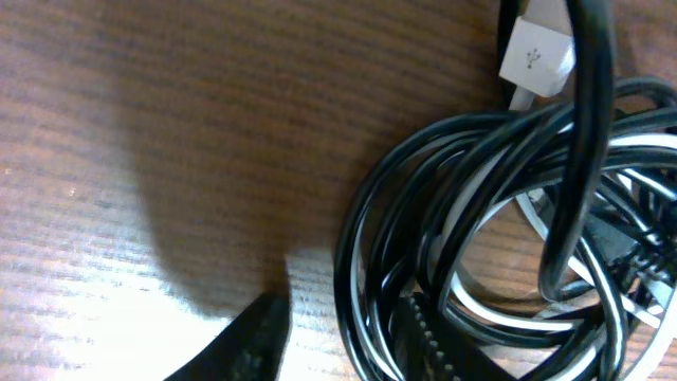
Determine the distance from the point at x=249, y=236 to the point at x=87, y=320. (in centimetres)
4.7
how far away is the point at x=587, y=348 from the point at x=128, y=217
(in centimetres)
12.9
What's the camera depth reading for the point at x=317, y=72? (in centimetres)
8.0
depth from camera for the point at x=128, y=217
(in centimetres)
8.2
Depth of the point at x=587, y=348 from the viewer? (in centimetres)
9.8
